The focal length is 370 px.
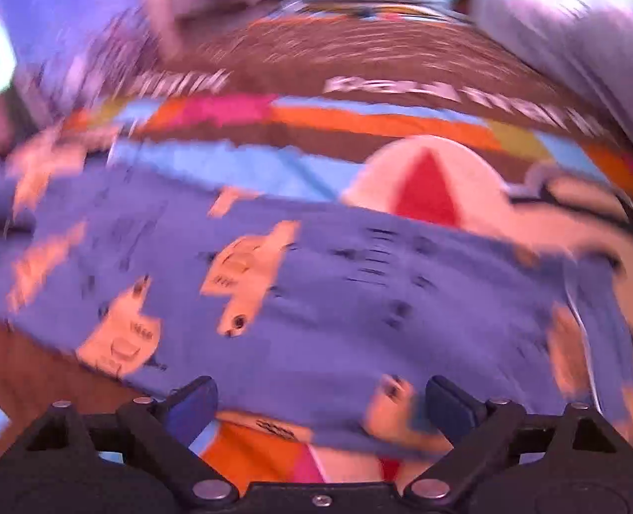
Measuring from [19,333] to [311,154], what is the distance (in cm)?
28.0

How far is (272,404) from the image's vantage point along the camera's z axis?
5.90 inches

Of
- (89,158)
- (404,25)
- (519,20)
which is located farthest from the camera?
(404,25)

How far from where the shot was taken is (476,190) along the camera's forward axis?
0.28m

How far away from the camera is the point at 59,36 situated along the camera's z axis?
0.74 m

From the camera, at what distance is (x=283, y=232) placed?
238mm

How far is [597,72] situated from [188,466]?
0.63m

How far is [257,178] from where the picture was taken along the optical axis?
0.31 metres

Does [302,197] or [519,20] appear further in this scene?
[519,20]

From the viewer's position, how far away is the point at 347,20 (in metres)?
1.00

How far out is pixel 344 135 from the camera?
0.36m

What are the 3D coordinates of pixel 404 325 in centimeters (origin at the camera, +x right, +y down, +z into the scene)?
(4.3, 3.3, 17.9)

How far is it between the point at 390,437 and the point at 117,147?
43.3cm

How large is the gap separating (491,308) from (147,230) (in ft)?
0.75

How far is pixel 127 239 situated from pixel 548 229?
0.31m

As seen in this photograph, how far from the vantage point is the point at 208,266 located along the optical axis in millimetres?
219

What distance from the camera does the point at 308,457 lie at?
0.430 feet

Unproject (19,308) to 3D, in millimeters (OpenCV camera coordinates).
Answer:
(-206, 29, 195)

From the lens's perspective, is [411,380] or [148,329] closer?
[411,380]

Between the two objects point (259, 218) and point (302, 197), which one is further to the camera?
point (302, 197)

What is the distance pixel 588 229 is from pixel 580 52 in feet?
1.38

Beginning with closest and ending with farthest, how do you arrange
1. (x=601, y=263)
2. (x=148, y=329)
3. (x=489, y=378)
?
(x=489, y=378) → (x=148, y=329) → (x=601, y=263)

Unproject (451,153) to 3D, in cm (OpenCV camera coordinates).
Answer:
(12.5, -9.9, 32.4)
